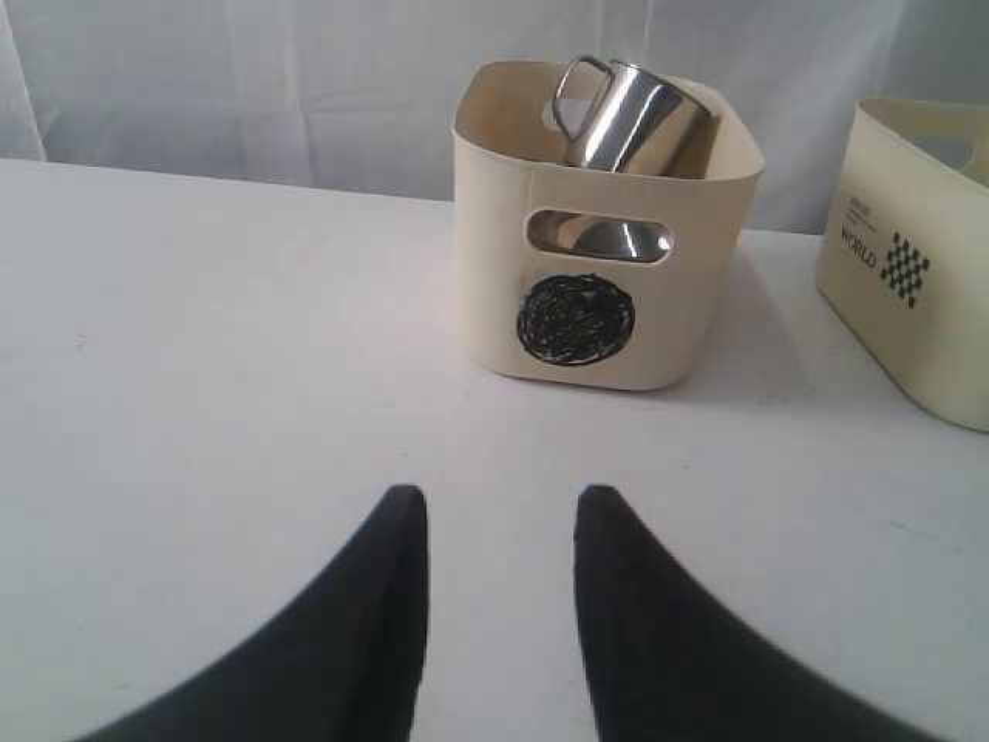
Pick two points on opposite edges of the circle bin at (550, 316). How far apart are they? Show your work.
Actual size: about 15.6 cm
Edges: (455, 210), (734, 244)
Size in pixels = sqrt((734 - 455)^2 + (244 - 210)^2) = 281 px
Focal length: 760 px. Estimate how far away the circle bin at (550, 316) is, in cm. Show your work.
Distance = focal length * actual size / size in pixels = 760 * 15.6 / 281 = 42.2 cm
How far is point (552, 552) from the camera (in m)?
0.354
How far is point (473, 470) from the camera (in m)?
0.399
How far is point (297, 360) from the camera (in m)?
0.474
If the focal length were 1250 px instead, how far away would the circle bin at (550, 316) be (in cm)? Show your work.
Distance = focal length * actual size / size in pixels = 1250 * 15.6 / 281 = 69.4 cm
